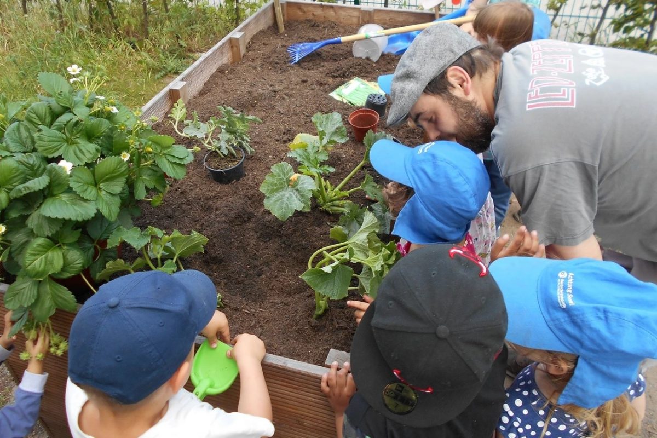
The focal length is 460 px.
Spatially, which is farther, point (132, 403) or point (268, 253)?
point (268, 253)

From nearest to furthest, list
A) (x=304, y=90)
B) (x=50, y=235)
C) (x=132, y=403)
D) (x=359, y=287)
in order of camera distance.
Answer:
(x=132, y=403), (x=50, y=235), (x=359, y=287), (x=304, y=90)

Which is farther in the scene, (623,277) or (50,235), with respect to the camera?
(50,235)

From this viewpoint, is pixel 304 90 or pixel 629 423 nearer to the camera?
pixel 629 423

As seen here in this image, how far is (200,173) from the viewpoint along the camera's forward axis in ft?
8.84

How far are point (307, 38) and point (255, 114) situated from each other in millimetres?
1393

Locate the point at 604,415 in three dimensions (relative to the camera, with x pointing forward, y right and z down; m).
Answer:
(1.28, 0.76, 0.54)

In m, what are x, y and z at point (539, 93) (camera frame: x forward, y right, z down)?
(1.42, 0.64, -0.38)

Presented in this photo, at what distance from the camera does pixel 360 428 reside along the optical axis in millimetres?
1249

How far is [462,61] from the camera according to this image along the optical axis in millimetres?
1669

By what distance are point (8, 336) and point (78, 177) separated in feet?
2.04

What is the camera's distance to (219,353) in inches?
61.3

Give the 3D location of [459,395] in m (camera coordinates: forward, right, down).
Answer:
(1.08, 0.31, 0.41)

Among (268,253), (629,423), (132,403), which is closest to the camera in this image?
(132,403)

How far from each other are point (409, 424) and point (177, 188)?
6.34 feet

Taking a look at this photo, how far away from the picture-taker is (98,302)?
1.10 m

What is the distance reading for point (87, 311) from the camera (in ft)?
3.59

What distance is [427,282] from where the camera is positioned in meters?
1.07

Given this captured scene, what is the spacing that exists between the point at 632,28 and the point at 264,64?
8.98 feet

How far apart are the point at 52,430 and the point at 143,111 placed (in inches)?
71.1

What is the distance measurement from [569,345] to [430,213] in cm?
56

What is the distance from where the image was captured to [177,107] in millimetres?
2672

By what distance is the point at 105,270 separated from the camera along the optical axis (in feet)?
5.58
